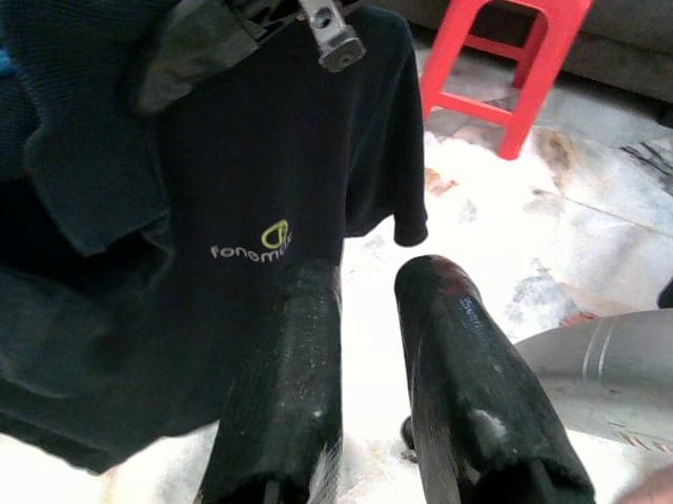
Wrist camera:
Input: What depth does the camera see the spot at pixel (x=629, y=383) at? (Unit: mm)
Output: 309 mm.
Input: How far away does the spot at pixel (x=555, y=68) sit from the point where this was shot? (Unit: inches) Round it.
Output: 38 in.
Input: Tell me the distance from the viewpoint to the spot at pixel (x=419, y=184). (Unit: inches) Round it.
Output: 15 in.
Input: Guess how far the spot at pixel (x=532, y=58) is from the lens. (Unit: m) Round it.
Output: 1.23 m.
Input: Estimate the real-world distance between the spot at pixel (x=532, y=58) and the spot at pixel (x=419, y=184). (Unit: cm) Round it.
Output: 111 cm.
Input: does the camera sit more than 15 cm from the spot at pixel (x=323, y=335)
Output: No.
